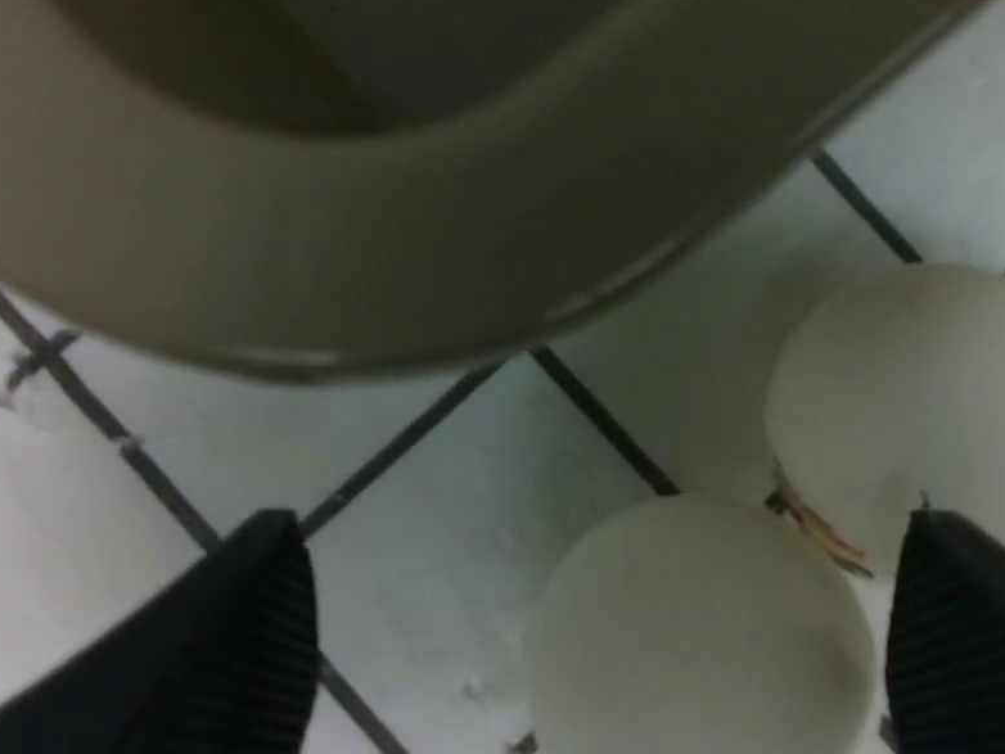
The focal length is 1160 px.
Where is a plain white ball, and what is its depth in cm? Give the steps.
Position in the image: (699, 646)
Endpoints: (531, 624), (865, 624)
Size in the image = 865 - 531 = 334 px
Physical size ≈ 3.6 cm
Distance from the camera = focal length · physical size / size in the image = 1160 · 3.6 / 334 = 12.5 cm
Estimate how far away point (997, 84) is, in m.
0.167
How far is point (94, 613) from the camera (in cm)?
14.7
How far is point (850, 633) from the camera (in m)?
0.123
